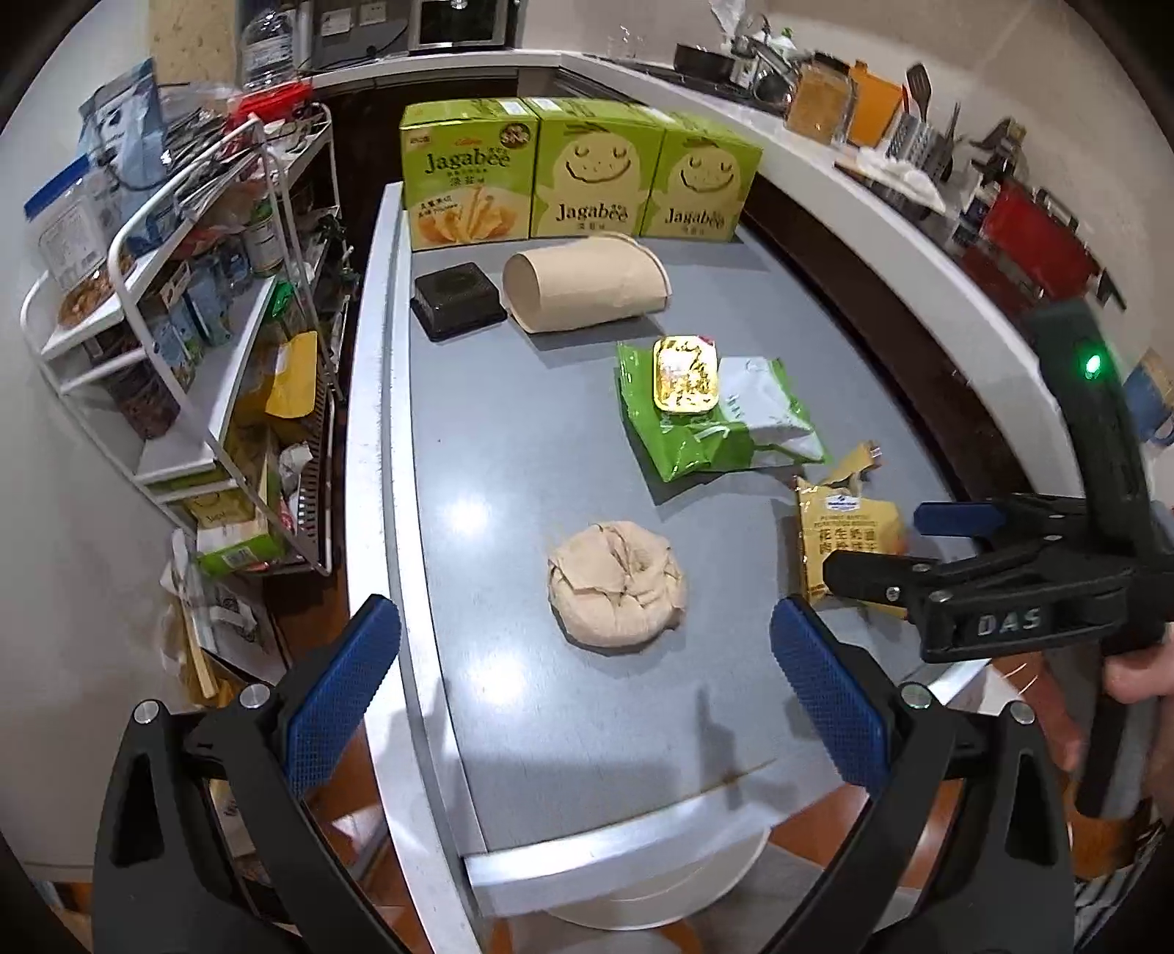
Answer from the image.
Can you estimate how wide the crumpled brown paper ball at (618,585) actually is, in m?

Roughly 0.05 m.

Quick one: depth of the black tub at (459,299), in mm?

254 mm or so.

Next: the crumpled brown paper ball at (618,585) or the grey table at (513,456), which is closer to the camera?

The crumpled brown paper ball, by the look of it.

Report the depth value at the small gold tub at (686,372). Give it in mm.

Looks like 234 mm.

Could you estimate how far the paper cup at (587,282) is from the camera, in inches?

10 in from the camera.

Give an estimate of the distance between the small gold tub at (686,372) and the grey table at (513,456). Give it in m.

Approximately 0.10 m.

